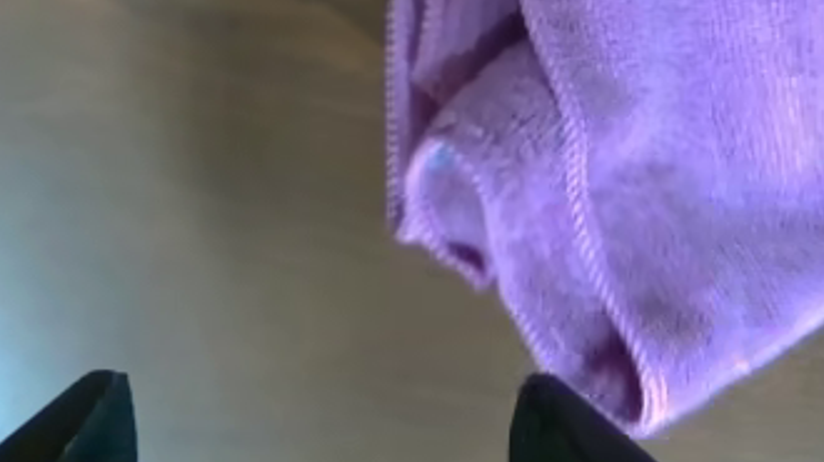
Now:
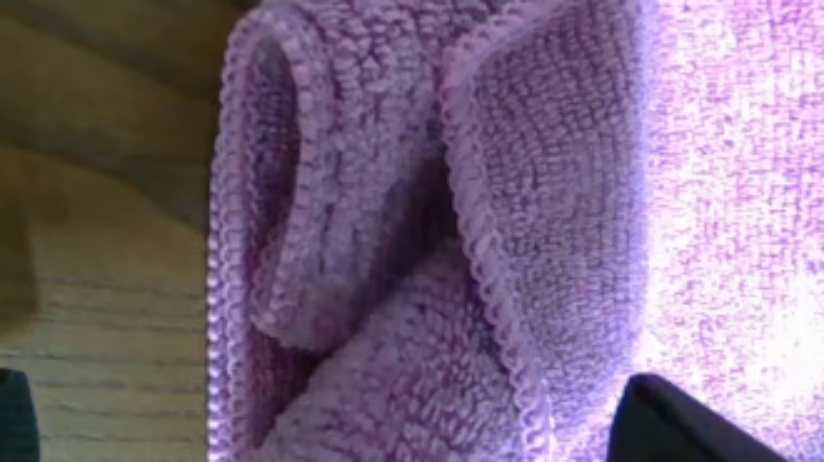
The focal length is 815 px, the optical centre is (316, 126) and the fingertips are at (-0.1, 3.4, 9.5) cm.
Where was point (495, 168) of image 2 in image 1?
out of view
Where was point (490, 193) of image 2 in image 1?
out of view
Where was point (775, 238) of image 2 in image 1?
[759, 48]
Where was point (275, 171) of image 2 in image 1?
out of view
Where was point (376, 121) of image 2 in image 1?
out of view
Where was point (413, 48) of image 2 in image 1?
out of view
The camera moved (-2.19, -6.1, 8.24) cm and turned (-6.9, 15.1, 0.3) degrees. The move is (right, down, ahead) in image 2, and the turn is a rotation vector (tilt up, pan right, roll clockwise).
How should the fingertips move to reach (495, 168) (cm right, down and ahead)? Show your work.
In image 1: out of view, so can't triangulate
Depth by eye: about 9.7 cm
Right of the camera = (x - centre x) * depth / focal length = (495 - 316) * 9.7 / 815 = 2.1 cm
Down from the camera = (y - centre y) * depth / focal length = (168 - 126) * 9.7 / 815 = 0.5 cm
Offset = (right, down, depth) - fingertips = (2.1, 0.5, 9.7) - (-0.1, 3.4, 9.5) = (2.2, -2.9, 0.2) cm
Between the fingers? no
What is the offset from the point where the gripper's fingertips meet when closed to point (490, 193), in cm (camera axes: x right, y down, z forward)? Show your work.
In image 1: out of view, so can't triangulate
Depth by eye: about 9.7 cm
Right of the camera = (x - centre x) * depth / focal length = (490 - 316) * 9.7 / 815 = 2.1 cm
Down from the camera = (y - centre y) * depth / focal length = (193 - 126) * 9.7 / 815 = 0.8 cm
Offset = (right, down, depth) - fingertips = (2.1, 0.8, 9.7) - (-0.1, 3.4, 9.5) = (2.2, -2.6, 0.2) cm
Between the fingers? no
